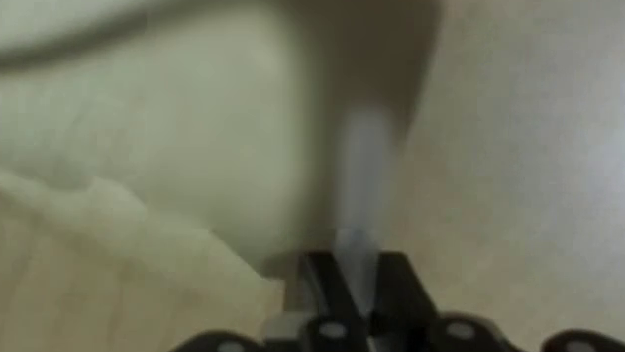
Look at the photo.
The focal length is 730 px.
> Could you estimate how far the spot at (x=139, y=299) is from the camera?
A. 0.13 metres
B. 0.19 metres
B
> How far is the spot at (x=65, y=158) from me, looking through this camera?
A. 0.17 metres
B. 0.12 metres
A
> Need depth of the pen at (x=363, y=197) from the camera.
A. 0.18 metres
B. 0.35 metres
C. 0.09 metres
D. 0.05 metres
A
